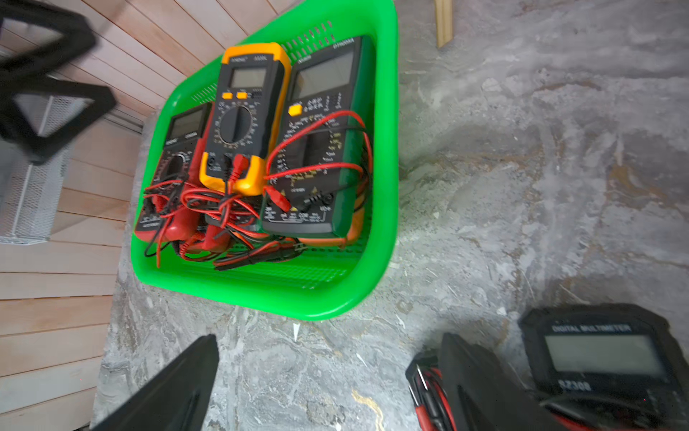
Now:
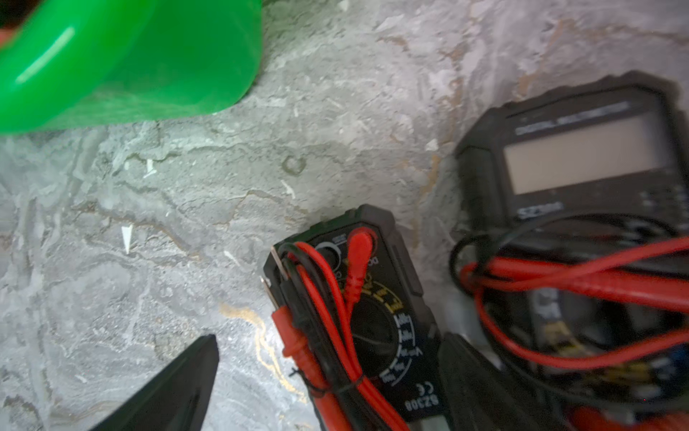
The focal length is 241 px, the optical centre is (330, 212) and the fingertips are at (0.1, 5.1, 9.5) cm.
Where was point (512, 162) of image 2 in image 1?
[551, 347]
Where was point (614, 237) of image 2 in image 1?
[630, 416]
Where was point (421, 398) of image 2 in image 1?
out of view
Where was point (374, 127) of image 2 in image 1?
[458, 292]
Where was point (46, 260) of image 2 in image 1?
[247, 334]
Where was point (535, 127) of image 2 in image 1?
[565, 328]
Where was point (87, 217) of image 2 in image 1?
[274, 314]
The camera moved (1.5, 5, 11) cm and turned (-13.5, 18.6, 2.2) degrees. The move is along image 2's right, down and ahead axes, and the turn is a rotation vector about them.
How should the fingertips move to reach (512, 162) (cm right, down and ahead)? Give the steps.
Same point in image 1: (551, 347)
Lens distortion: small, but non-square pixels can throw off triangulation
Depth: about 8.8 cm
Right of the camera = (x - centre x) * depth / focal length = (512 - 330) * 8.8 / 241 = 6.6 cm
Down from the camera = (y - centre y) * depth / focal length = (162 - 212) * 8.8 / 241 = -1.8 cm
From the fingertips = (right, down, depth) - fingertips = (6.6, -1.8, 8.8) - (0.1, 5.1, 9.5) = (6.5, -6.9, -0.7) cm
Between the fingers? no
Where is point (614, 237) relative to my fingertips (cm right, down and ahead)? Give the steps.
Same point in image 1: (630, 416)
Lens distortion: small
With the camera's turn undone = (630, 416) rotated by (13.5, -18.6, -2.2) degrees = (467, 293)
Shift in x = 467 - 614 = -147 px
Pixels from centre = 467 - 330 = 137 px
Depth = (focal length * move right - pixels from centre * move ahead) / shift = (241 * 1.5 - 137 * 11) / (-147) = (361.5 - 1507) / (-147) = -1145.5 / (-147) = 7.8 cm
Right of the camera = (x - centre x) * depth / focal length = (614 - 330) * 7.8 / 241 = 9.2 cm
Down from the camera = (y - centre y) * depth / focal length = (237 - 212) * 7.8 / 241 = 0.8 cm
From the fingertips = (right, down, depth) - fingertips = (9.2, 0.8, 7.8) - (0.1, 5.1, 9.5) = (9.1, -4.3, -1.7) cm
Between the fingers? no
